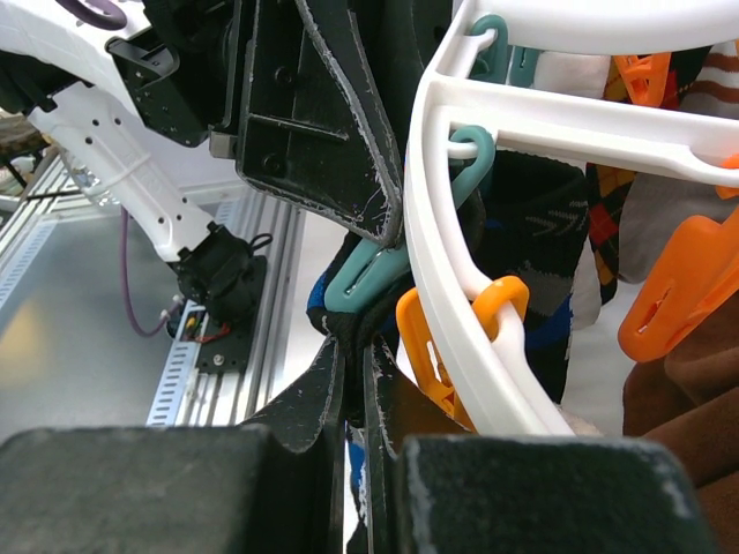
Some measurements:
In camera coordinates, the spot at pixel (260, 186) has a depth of 15.2 centimetres.
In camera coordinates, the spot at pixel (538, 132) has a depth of 10.8 centimetres.
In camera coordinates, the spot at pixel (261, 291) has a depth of 66.9 centimetres.
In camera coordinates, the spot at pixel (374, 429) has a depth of 7.6 centimetres.
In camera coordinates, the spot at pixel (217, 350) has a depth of 60.5 centimetres.
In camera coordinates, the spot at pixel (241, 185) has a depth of 84.8 centimetres.
